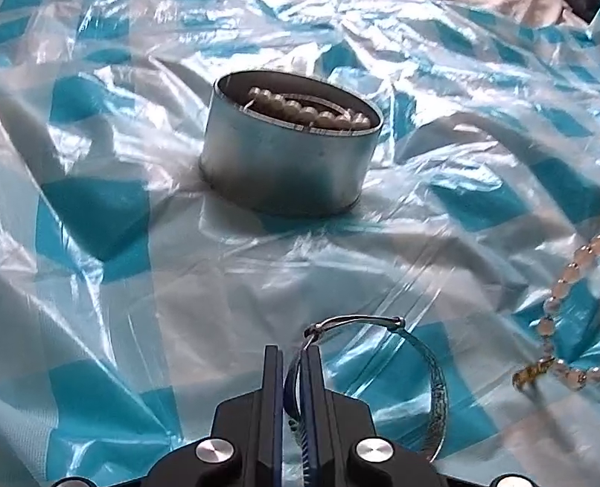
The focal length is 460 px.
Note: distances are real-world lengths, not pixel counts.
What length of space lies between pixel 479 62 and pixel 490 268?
0.422m

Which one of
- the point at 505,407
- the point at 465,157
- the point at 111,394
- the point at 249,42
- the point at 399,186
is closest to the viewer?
the point at 111,394

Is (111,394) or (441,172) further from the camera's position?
(441,172)

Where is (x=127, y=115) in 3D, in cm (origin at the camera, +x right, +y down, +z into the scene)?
(-10.0, -7.5, 24.9)

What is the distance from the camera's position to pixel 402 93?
0.365m

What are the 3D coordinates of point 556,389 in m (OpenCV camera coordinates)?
(0.113, 0.064, 0.173)

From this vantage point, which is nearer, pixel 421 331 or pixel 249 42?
pixel 421 331

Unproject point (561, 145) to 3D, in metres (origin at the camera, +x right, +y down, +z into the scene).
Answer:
(0.236, -0.088, 0.359)

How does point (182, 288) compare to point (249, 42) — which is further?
point (249, 42)

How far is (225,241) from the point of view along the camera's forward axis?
0.199m

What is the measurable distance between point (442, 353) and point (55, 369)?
14.6 cm

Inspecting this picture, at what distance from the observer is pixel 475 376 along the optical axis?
175 mm

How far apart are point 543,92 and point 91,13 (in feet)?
1.725

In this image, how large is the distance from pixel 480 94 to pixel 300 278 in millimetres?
347

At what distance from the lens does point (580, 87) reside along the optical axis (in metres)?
0.564

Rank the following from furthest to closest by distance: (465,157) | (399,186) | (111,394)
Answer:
(465,157) → (399,186) → (111,394)

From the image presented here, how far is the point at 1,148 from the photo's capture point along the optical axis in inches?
7.53

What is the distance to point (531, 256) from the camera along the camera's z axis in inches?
9.53

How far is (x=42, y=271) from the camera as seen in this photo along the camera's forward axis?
16.4cm

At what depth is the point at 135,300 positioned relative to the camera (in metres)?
0.175

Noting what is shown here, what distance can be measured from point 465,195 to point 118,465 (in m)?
0.235

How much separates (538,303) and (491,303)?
35 mm

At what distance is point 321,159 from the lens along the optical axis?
0.224 m
